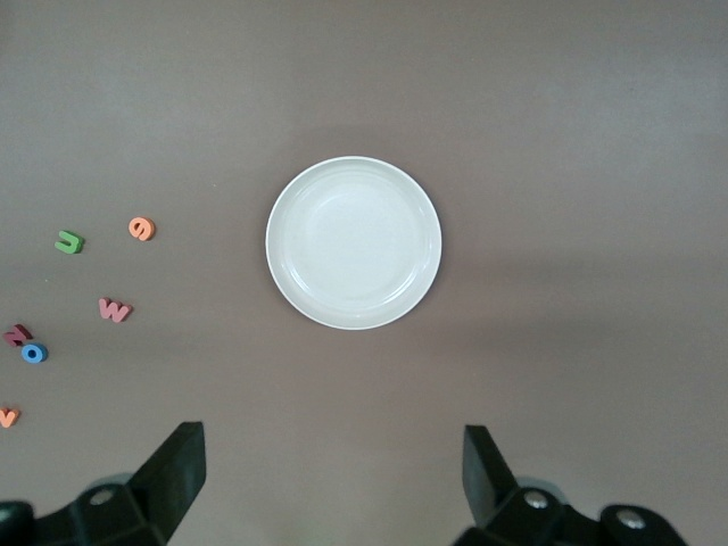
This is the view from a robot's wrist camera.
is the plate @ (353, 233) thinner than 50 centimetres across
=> yep
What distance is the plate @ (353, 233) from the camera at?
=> 20.3 inches
